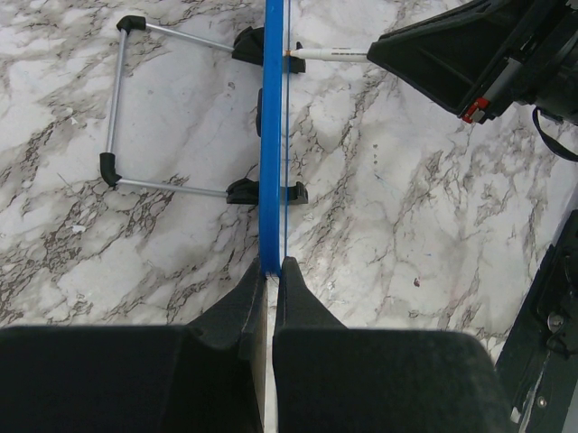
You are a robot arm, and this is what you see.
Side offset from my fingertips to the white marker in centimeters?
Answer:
right 3.7
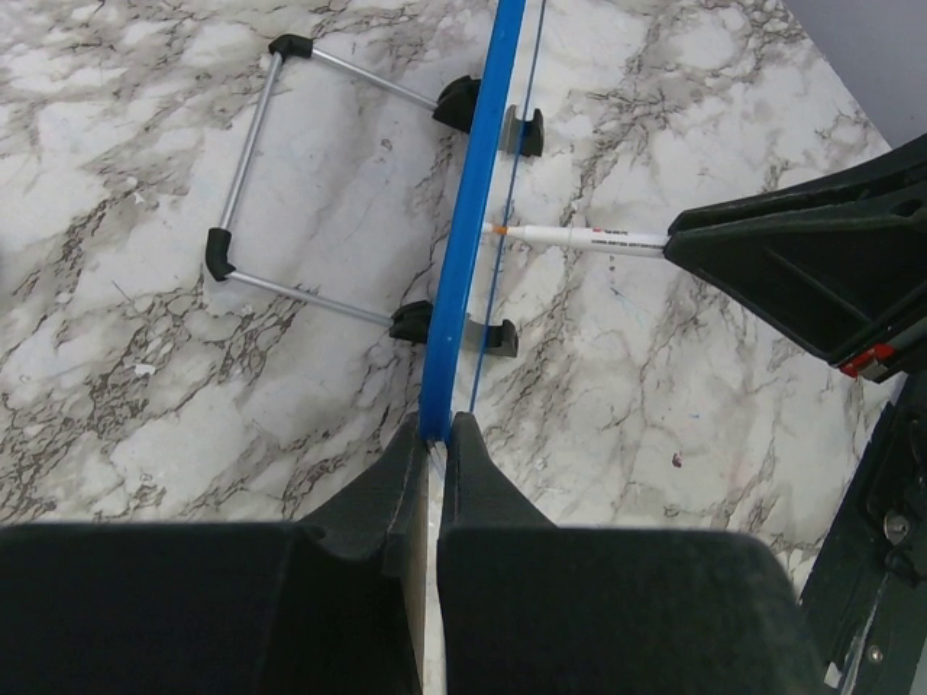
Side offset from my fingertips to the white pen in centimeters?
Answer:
right 7.0
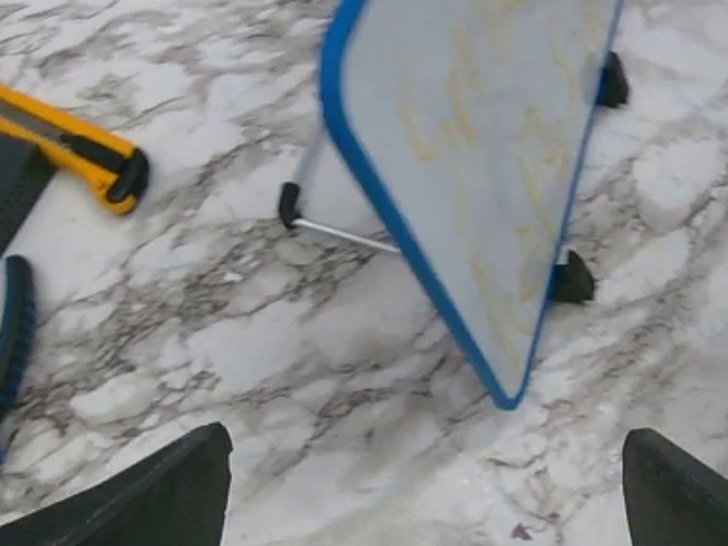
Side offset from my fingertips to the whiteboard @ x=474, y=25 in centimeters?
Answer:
right 1.2
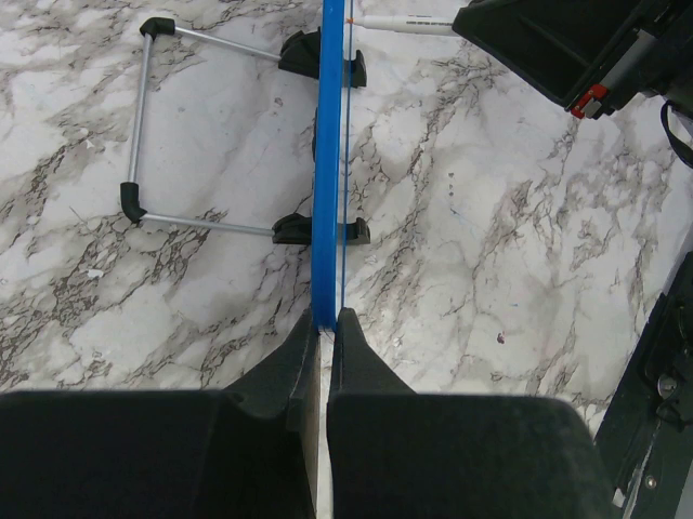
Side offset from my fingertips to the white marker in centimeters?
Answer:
right 4.6
